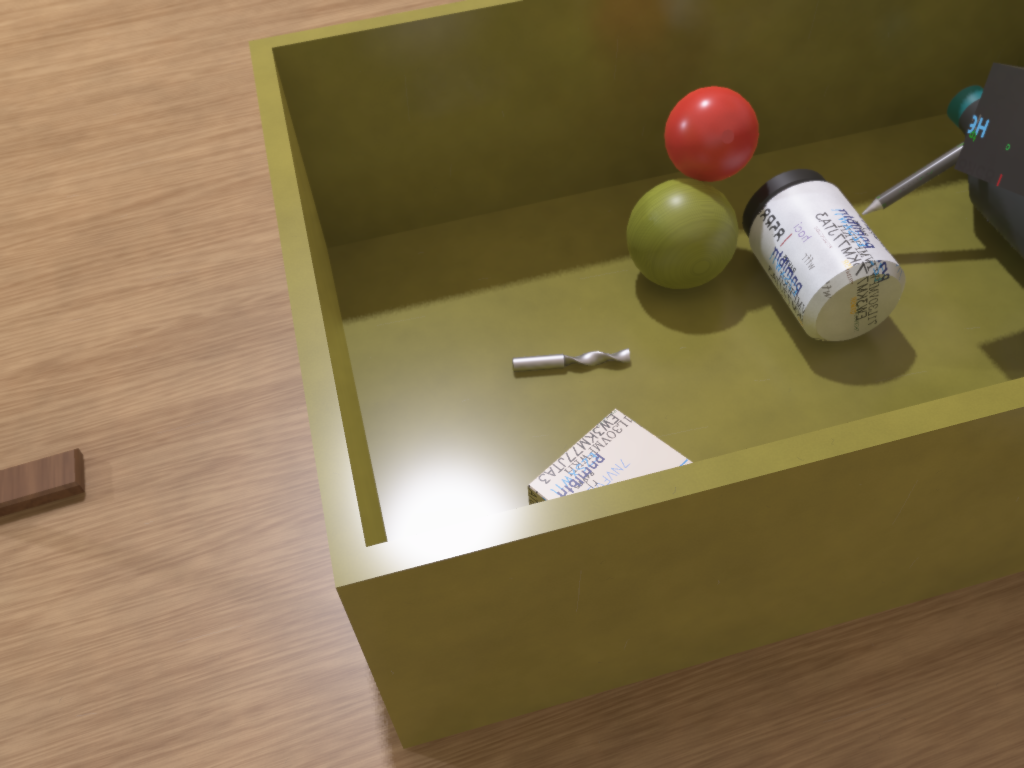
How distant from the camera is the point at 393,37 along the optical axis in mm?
603

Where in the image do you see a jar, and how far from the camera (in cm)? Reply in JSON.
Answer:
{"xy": [822, 256], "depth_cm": 58.6}

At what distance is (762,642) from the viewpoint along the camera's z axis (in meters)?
0.491

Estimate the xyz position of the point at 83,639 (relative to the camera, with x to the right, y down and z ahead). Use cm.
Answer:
(-23.8, 14.2, 51.9)

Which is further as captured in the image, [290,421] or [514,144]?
[514,144]

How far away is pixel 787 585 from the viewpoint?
0.445 m

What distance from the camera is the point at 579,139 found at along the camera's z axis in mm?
701

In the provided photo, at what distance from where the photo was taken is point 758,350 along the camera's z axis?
2.045ft

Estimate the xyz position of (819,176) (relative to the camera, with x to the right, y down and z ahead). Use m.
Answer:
(0.210, -0.142, 0.641)

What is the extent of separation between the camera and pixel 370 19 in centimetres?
60.3

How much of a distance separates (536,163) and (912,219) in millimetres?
284

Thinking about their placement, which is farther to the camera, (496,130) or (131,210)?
(131,210)

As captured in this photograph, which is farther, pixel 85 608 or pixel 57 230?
pixel 57 230

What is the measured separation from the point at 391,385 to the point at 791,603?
29.1cm

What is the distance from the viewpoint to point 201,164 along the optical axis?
79.8cm

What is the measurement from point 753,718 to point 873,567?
0.097m

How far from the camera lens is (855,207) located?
2.330 ft

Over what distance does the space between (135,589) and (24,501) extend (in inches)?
3.89
